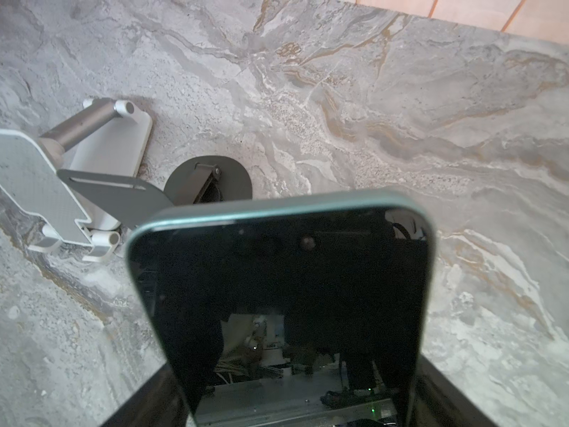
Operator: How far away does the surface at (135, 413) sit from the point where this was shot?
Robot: The surface at (135, 413) is at a depth of 0.064m.
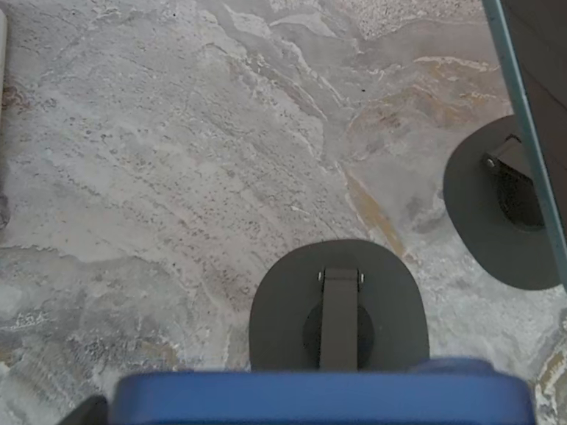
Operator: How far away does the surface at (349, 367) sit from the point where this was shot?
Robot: The surface at (349, 367) is at a depth of 0.208m.
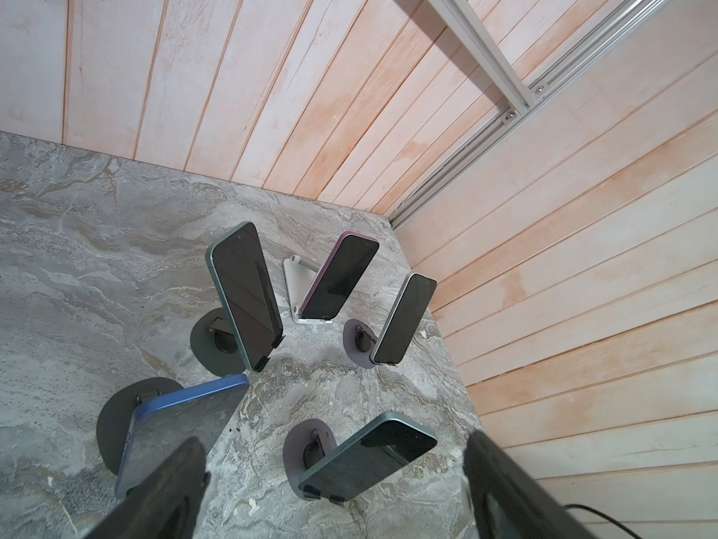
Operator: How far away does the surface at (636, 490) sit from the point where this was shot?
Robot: The surface at (636, 490) is at a depth of 0.570m.
